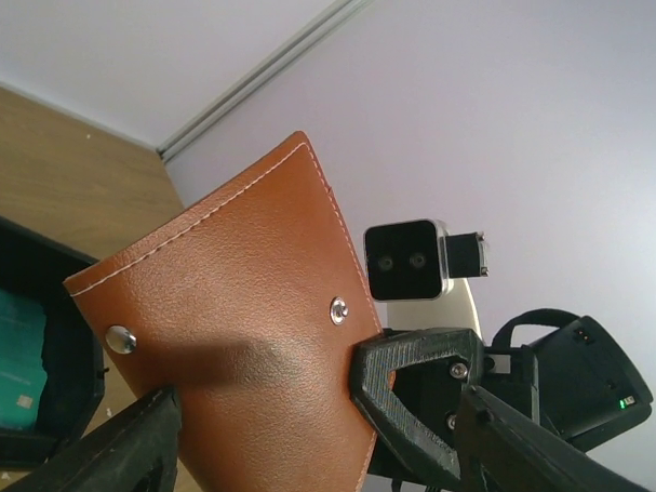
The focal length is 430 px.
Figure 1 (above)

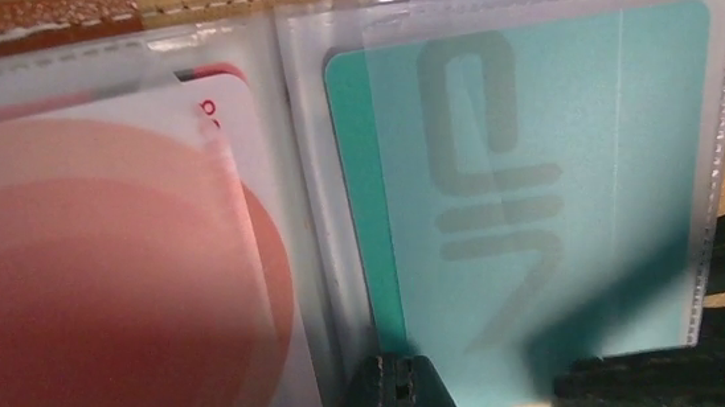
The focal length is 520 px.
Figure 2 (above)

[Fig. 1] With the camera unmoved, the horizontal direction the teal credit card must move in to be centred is right.
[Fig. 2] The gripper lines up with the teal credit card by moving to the right.
